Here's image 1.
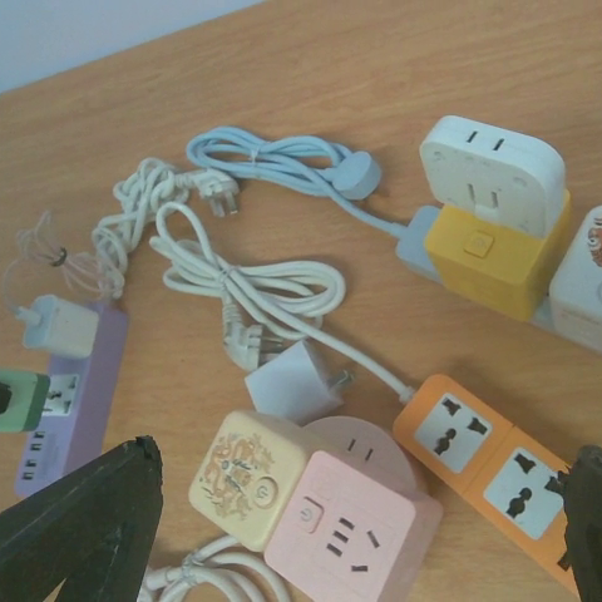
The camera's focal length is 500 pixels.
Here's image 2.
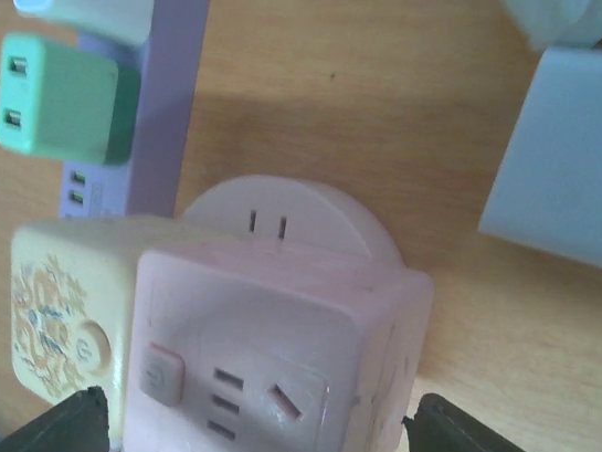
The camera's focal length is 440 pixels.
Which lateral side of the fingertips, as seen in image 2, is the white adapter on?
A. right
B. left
B
